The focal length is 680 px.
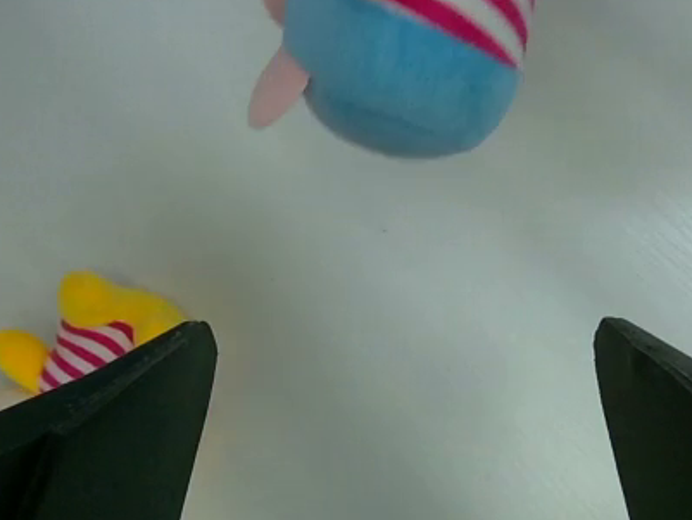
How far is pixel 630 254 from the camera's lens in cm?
44.8

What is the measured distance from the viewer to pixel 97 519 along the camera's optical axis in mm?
99

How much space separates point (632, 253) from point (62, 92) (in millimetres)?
443

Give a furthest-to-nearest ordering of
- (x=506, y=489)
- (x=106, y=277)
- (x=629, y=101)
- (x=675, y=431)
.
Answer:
(x=106, y=277) → (x=629, y=101) → (x=506, y=489) → (x=675, y=431)

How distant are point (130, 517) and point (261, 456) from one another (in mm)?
368

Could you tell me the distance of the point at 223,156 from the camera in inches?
19.93

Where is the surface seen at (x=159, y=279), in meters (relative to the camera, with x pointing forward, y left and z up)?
(0.498, 0.134, -0.014)

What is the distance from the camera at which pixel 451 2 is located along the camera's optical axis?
159 mm

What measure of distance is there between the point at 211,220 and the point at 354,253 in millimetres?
109

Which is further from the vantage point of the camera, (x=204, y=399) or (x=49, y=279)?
(x=49, y=279)

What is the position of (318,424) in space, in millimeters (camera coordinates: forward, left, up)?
(463, 18, -111)

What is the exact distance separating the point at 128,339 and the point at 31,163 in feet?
0.62

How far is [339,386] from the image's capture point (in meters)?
0.47

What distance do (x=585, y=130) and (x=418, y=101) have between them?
1.114 ft

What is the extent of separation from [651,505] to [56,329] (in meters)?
0.47

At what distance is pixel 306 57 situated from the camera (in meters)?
0.17

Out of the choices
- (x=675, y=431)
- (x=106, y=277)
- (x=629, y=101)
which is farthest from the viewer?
(x=106, y=277)

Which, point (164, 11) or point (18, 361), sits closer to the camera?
point (18, 361)

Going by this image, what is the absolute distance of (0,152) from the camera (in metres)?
0.54

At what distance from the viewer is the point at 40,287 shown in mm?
512

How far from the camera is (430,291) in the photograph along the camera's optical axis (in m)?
0.47

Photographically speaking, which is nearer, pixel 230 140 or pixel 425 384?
pixel 425 384

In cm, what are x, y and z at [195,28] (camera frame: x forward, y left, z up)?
(52.8, 11.6, 17.9)
